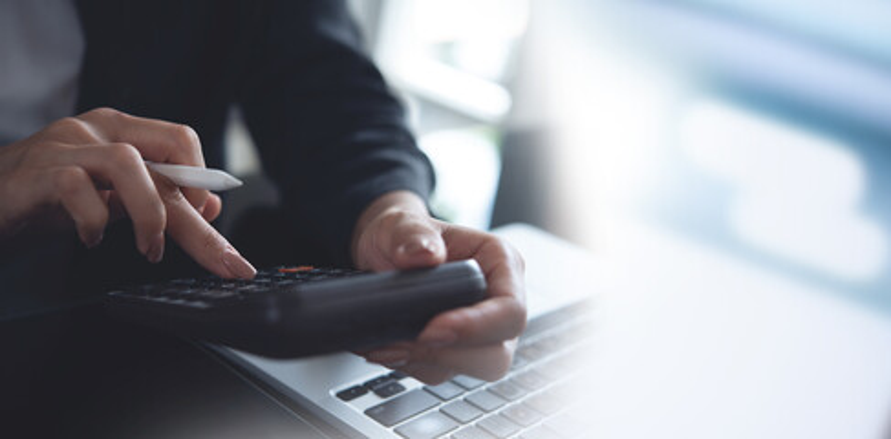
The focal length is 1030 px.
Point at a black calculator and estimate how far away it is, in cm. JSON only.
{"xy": [300, 308], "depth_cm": 38.3}
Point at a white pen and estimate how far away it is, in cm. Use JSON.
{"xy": [196, 176], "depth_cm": 48.7}
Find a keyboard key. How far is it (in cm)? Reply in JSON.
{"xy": [401, 406], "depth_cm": 48.5}
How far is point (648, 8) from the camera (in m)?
0.654
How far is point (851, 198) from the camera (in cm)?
58.3
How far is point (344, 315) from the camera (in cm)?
39.3
